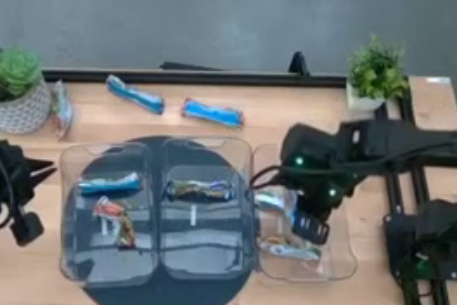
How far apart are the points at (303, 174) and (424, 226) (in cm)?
23.5
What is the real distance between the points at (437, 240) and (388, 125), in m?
0.279
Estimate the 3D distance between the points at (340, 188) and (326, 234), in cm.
7.6
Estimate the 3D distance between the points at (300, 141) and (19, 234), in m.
0.414
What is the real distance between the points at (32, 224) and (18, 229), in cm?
2.6
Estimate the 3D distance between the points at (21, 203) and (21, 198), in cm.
1.6
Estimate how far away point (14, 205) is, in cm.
75.4
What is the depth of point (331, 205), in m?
0.892
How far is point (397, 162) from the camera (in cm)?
73.6
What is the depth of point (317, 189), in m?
0.876
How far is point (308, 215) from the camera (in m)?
0.866
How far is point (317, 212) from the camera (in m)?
0.881
